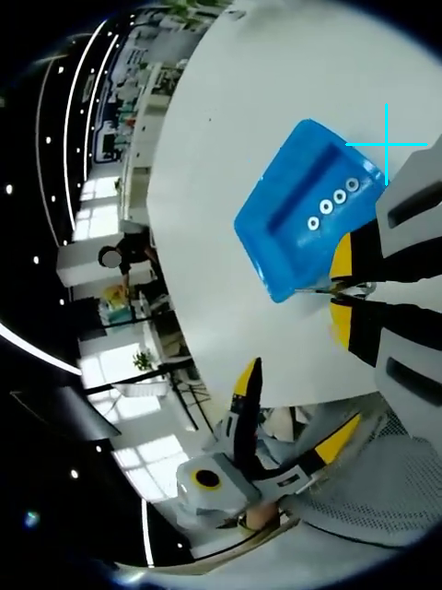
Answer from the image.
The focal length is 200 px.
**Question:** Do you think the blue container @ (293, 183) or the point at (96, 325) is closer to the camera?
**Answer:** blue container @ (293, 183)

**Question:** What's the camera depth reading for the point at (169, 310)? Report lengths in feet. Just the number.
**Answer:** 7.7

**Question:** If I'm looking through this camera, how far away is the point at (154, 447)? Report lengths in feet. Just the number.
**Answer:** 9.1

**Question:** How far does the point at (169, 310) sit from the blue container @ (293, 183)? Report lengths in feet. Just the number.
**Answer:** 7.7

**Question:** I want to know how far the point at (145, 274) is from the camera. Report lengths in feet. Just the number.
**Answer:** 13.7

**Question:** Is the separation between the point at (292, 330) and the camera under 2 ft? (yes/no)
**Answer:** yes

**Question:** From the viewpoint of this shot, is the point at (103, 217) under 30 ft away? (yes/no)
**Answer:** yes

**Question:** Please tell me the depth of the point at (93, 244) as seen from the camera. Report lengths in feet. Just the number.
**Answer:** 10.1

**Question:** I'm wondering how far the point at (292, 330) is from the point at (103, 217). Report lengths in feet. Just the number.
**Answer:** 18.4

